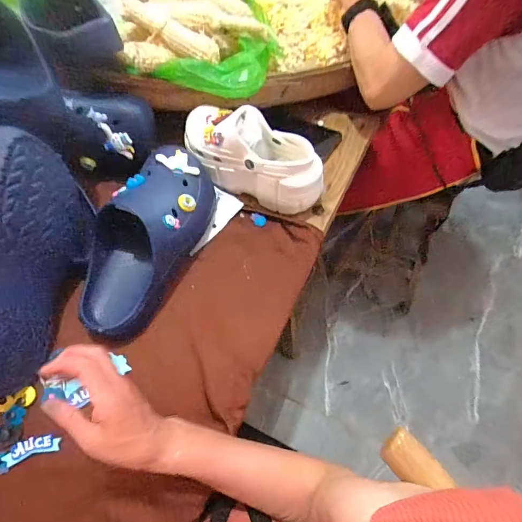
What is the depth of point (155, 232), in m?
0.44
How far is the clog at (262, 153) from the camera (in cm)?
54.0
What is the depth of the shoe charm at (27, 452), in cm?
41.9
